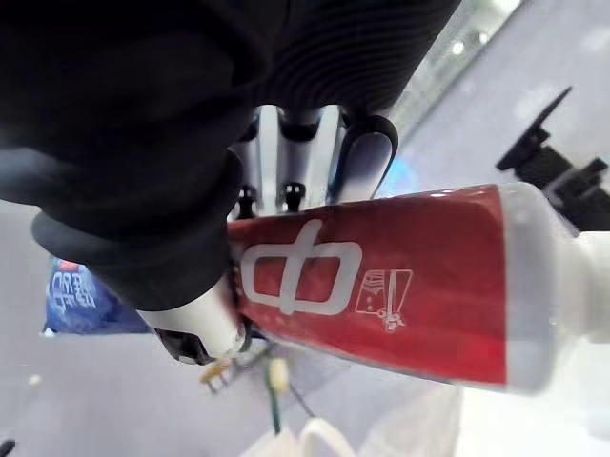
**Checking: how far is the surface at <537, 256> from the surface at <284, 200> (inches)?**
roughly 3.8 in

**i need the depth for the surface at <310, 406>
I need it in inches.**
It's about 25.6 in away.

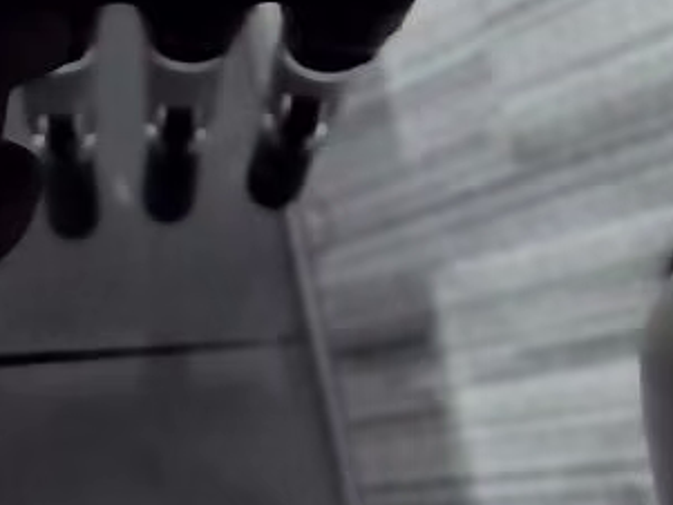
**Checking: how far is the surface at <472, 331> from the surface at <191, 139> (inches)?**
roughly 21.3 in

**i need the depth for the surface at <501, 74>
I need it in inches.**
It's about 25.5 in away.

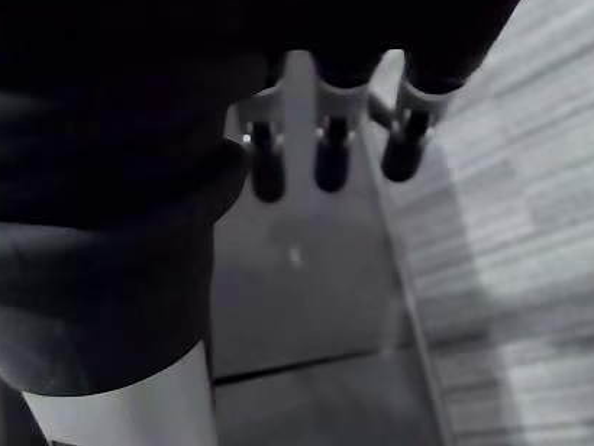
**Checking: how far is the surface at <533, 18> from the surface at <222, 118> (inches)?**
roughly 27.4 in

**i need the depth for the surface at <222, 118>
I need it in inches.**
It's about 2.6 in away.

